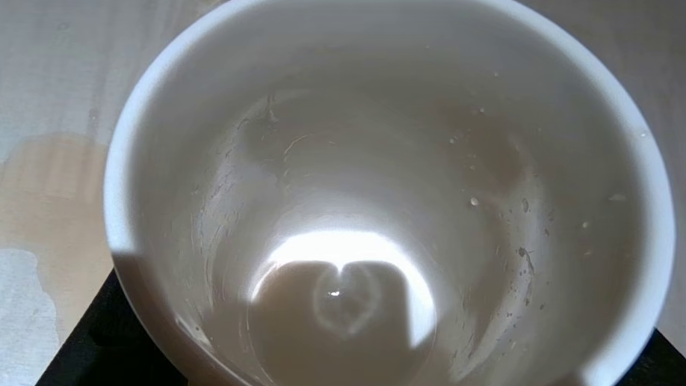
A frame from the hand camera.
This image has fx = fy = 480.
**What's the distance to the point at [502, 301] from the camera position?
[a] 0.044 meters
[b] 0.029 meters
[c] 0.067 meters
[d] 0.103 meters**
d

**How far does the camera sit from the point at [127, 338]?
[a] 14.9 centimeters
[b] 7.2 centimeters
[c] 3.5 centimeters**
b

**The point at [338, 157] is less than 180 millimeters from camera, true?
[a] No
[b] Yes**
b

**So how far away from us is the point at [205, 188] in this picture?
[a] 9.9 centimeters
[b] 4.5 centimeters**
a

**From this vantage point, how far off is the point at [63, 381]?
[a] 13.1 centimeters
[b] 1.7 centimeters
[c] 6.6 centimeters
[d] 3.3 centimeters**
c

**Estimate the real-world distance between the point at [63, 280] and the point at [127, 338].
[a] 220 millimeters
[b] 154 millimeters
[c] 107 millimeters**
c

